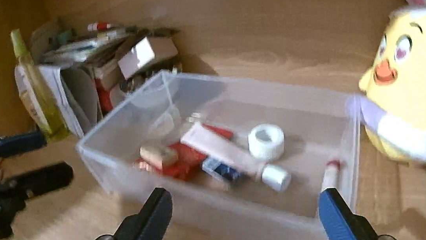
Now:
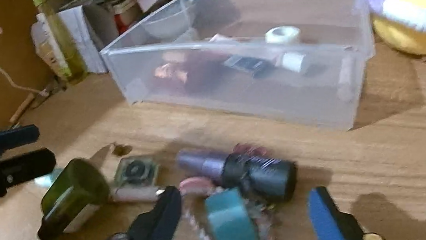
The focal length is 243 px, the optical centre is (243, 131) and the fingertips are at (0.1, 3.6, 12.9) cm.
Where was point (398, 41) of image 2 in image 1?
[388, 152]
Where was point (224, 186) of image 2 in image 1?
out of view
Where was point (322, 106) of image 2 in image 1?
[298, 232]
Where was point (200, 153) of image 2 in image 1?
out of view
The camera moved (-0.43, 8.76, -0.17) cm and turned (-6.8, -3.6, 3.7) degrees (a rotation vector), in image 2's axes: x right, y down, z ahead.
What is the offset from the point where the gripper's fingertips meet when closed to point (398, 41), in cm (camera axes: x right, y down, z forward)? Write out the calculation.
Match in image 1: (388, 152)
Lens distortion: too large to triangulate
Depth ≈ 22.3 cm
Right of the camera ≈ 17.6 cm
Down from the camera ≈ -10.2 cm
From the fingertips = (right, down, depth) - fingertips = (17.6, -10.2, 22.3) - (0.1, 3.6, 12.9) = (17.5, -13.8, 9.4) cm
Is that point where the fingertips would close? no
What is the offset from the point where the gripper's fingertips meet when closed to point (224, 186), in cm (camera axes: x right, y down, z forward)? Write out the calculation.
Match in image 1: out of view, so can't triangulate
Depth ≈ 15.9 cm
Right of the camera = (x - centre x) * depth / focal length = (224 - 243) * 15.9 / 243 = -1.2 cm
Down from the camera = (y - centre y) * depth / focal length = (186 - 131) * 15.9 / 243 = 3.6 cm
From the fingertips = (right, down, depth) - fingertips = (-1.2, 3.6, 15.9) - (0.1, 3.6, 12.9) = (-1.3, 0.0, 3.0) cm
Is that point where the fingertips would close? no
